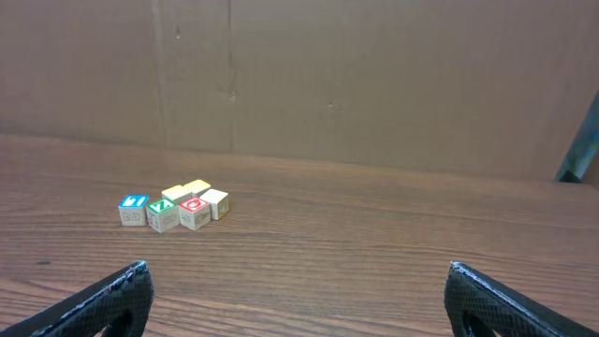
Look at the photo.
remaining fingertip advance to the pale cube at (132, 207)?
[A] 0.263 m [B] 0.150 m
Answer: A
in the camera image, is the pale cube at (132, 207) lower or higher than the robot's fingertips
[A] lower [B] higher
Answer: B
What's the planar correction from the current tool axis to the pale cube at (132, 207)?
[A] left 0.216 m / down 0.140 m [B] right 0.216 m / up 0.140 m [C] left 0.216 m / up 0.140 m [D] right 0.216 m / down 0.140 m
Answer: A
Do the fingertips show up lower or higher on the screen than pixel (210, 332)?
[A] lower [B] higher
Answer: B
